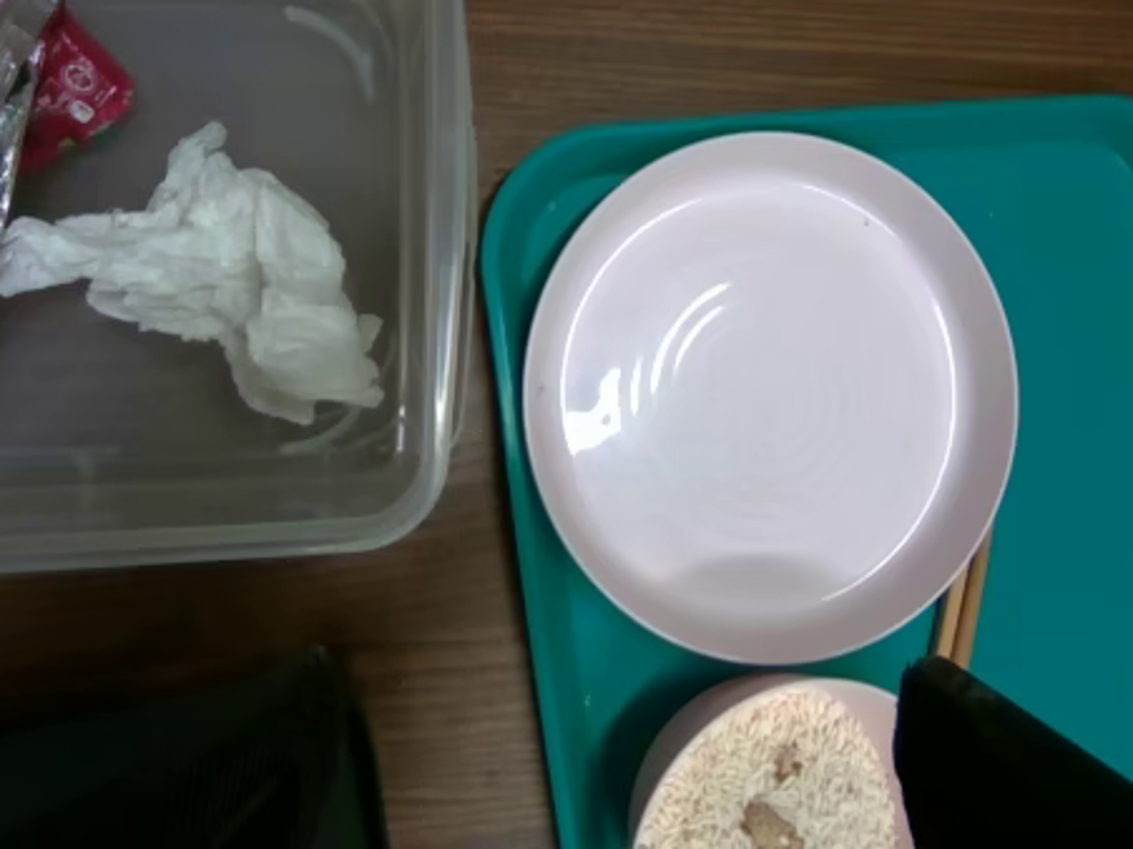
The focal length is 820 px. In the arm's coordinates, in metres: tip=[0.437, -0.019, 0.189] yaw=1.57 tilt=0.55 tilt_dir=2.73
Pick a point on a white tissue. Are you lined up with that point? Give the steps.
White tissue: pixel (214, 267)
Going straight down, the gripper lands at: (487, 521)
Error right in the image ≈ -0.080 m
Error up in the image ≈ 0.076 m
Image right, in the arm's axes = (cos(yaw), sin(yaw)) = (cos(1.57), sin(1.57)) = (0.001, 1.000)
Image up, in the arm's axes = (-sin(yaw), cos(yaw)) = (-1.000, 0.001)
Move = error right × image right + error up × image up = -0.080 × (0.001, 1.000) + 0.076 × (-1.000, 0.001) = (-0.076, -0.080) m
New position = tip + move = (0.437, -0.019) + (-0.076, -0.080) = (0.361, -0.099) m
Distance to move = √((-0.076)² + (-0.080)²) = 0.110 m
Lined up (within 0.02 m)? 0.110 ≥ 0.02, so no
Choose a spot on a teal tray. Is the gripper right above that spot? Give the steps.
Teal tray: pixel (1119, 639)
Going straight down, the gripper lands at: (487, 521)
Error right in the image ≈ 0.264 m
Error up in the image ≈ -0.055 m
Image right, in the arm's axes = (cos(yaw), sin(yaw)) = (cos(1.57), sin(1.57)) = (0.001, 1.000)
Image up, in the arm's axes = (-sin(yaw), cos(yaw)) = (-1.000, 0.001)
Move = error right × image right + error up × image up = 0.264 × (0.001, 1.000) + (-0.055) × (-1.000, 0.001) = (0.055, 0.264) m
New position = tip + move = (0.437, -0.019) + (0.055, 0.264) = (0.492, 0.245) m
Distance to move = √(0.055² + 0.264²) = 0.270 m
Lined up (within 0.02 m)? 0.270 ≥ 0.02, so no
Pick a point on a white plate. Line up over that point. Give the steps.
White plate: pixel (775, 370)
Going straight down, the gripper lands at: (487, 521)
Error right in the image ≈ 0.104 m
Error up in the image ≈ 0.054 m
Image right, in the arm's axes = (cos(yaw), sin(yaw)) = (cos(1.57), sin(1.57)) = (0.001, 1.000)
Image up, in the arm's axes = (-sin(yaw), cos(yaw)) = (-1.000, 0.001)
Move = error right × image right + error up × image up = 0.104 × (0.001, 1.000) + 0.054 × (-1.000, 0.001) = (-0.054, 0.104) m
New position = tip + move = (0.437, -0.019) + (-0.054, 0.104) = (0.383, 0.085) m
Distance to move = √((-0.054)² + 0.104²) = 0.117 m
Lined up before moving (within 0.02 m)? 0.117 ≥ 0.02, so no
